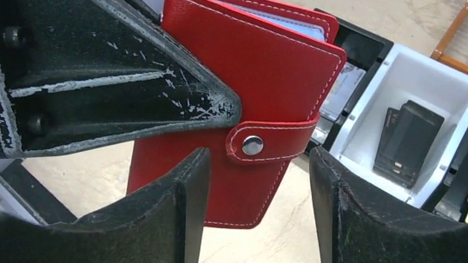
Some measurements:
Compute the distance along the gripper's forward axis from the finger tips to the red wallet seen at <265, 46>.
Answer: About 25 mm.
